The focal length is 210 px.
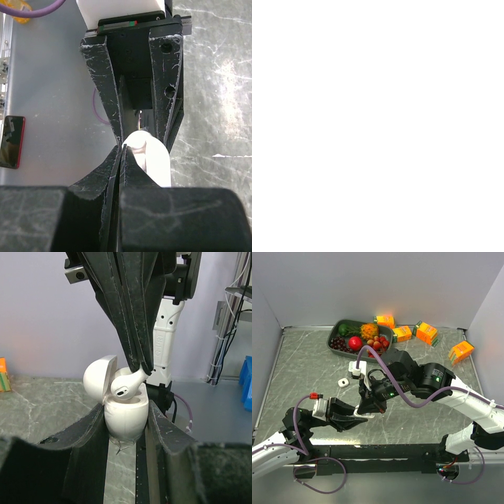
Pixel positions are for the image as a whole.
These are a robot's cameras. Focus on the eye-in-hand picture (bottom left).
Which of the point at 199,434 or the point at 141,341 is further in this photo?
the point at 199,434

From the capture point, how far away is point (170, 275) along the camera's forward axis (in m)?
0.388

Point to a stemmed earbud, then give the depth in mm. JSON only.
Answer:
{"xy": [126, 386], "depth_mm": 102}

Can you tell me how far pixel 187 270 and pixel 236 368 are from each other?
0.591 metres

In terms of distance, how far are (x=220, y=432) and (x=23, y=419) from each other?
0.559 meters

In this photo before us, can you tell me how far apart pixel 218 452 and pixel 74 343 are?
798mm

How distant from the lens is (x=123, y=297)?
0.096m

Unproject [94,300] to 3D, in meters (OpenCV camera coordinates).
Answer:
(-0.106, -0.264, 0.708)

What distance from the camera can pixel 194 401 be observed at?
68.4 centimetres

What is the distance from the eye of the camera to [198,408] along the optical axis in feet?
2.140

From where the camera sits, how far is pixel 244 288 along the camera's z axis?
54.3 cm

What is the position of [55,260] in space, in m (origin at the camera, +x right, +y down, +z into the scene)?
(-0.224, -0.370, 0.658)

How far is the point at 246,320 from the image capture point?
0.676 m

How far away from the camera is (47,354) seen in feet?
2.686

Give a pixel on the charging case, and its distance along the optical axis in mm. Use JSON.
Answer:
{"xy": [125, 407], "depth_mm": 102}

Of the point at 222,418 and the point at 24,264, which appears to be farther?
the point at 24,264

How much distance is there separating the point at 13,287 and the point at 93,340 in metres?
0.312

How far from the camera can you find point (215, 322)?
71.9 centimetres

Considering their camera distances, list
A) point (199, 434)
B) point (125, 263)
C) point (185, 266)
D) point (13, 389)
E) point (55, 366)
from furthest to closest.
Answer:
point (55, 366), point (13, 389), point (199, 434), point (185, 266), point (125, 263)
